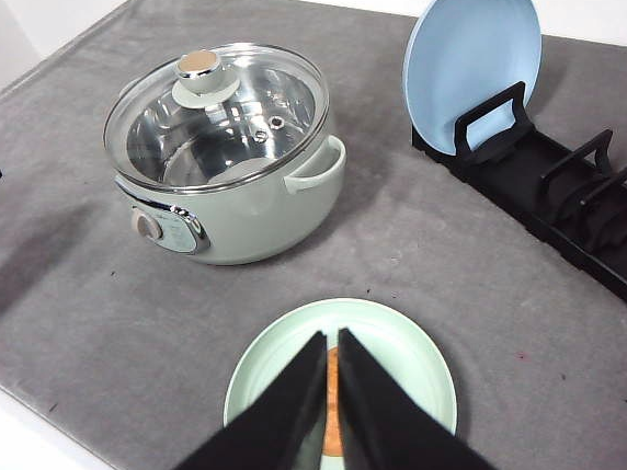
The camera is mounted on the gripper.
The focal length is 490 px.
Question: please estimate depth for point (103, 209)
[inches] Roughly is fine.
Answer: roughly 26 inches

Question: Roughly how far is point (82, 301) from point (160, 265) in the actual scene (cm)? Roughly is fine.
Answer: roughly 9 centimetres

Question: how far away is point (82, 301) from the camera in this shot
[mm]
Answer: roughly 570 millimetres

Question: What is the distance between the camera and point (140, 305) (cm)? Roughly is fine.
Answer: roughly 55 centimetres

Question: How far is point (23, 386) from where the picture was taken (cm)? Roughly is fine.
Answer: roughly 51 centimetres

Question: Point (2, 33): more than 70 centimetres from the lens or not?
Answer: yes

